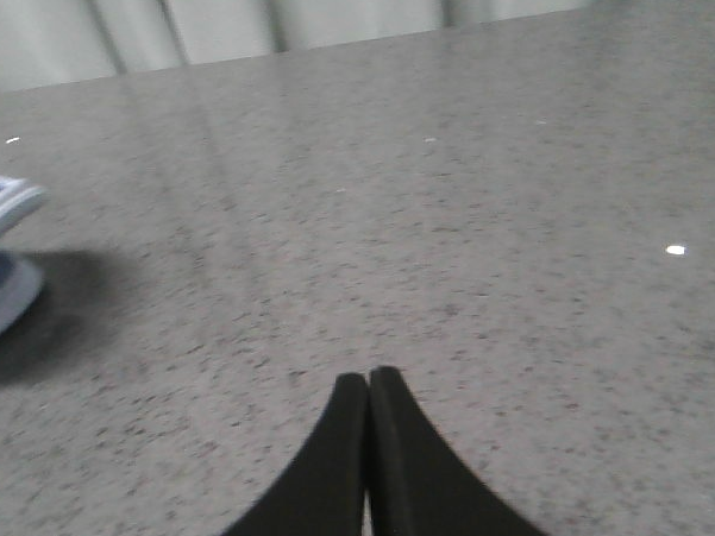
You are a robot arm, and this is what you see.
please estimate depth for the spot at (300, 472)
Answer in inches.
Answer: 3.1
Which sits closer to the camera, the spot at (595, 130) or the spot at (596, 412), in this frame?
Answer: spot at (596, 412)
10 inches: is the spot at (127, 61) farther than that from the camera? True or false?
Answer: true
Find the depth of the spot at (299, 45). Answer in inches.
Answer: 23.1
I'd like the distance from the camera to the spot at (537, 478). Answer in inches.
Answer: 8.1
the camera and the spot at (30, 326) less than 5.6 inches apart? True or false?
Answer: false
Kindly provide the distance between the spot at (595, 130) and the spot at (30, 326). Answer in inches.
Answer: 13.9
